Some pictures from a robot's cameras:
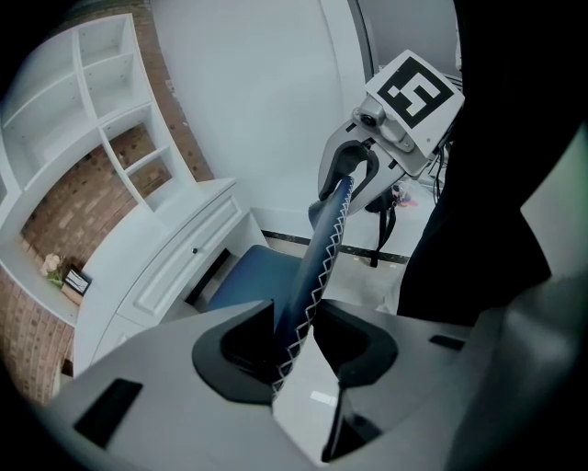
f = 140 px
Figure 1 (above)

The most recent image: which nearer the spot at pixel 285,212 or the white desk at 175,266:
white desk at 175,266
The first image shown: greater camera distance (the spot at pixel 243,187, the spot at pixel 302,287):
spot at pixel 243,187
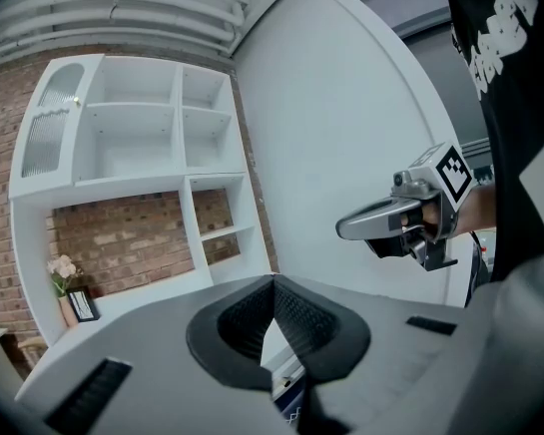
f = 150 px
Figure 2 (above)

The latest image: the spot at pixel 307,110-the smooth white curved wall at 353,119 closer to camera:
smooth white curved wall at 353,119
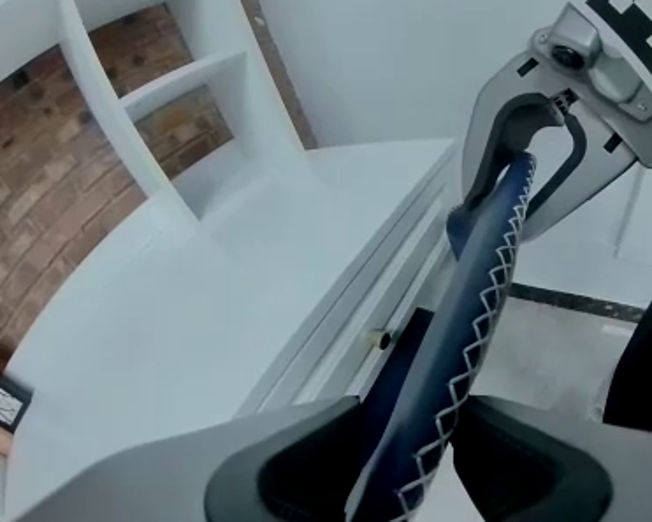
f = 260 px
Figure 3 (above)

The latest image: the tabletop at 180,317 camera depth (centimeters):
31.6
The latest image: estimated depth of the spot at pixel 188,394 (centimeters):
22.1
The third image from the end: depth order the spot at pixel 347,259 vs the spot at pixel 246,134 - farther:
spot at pixel 347,259
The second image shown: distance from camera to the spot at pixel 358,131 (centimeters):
55.7
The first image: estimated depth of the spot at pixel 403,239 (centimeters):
72.7
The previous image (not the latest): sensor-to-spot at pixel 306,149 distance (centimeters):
78.3
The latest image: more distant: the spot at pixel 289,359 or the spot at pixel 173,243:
spot at pixel 173,243
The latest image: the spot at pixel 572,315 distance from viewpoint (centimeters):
69.9
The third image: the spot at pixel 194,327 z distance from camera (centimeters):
28.7
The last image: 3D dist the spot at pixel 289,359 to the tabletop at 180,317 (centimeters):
17.9
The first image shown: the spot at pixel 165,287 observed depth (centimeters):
33.3
